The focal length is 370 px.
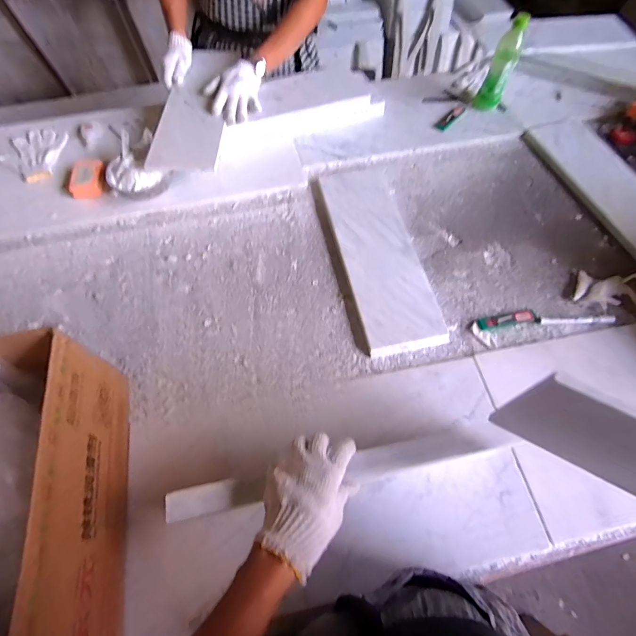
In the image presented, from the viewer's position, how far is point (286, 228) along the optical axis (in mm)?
829

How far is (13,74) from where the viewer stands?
5.435ft

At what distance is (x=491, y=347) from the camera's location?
2.269ft

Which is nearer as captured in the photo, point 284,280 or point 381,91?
point 284,280

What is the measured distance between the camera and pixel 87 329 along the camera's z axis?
71.7 cm

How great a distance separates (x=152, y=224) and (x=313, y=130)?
0.467 m

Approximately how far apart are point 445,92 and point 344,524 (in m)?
1.119

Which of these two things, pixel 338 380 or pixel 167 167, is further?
pixel 167 167

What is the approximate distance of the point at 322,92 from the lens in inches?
37.71

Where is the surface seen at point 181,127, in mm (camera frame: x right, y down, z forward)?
(-313, -435, 841)

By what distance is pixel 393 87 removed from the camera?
39.61 inches

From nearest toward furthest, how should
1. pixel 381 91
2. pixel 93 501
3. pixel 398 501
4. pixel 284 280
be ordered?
pixel 93 501 < pixel 398 501 < pixel 284 280 < pixel 381 91

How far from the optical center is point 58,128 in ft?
3.226

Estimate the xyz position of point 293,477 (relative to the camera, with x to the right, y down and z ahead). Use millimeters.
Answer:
(-26, 170, 392)

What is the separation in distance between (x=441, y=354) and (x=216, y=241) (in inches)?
20.82

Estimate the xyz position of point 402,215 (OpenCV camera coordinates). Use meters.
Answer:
(0.191, -0.234, 0.837)

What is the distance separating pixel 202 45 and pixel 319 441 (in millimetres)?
1169

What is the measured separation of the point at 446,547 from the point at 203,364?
0.493 metres

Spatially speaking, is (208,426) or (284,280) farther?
(284,280)

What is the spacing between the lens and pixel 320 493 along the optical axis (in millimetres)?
381

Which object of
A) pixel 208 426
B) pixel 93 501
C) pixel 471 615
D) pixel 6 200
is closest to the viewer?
pixel 471 615

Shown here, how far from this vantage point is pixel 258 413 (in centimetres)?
64.8

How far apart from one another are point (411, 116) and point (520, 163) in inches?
12.06
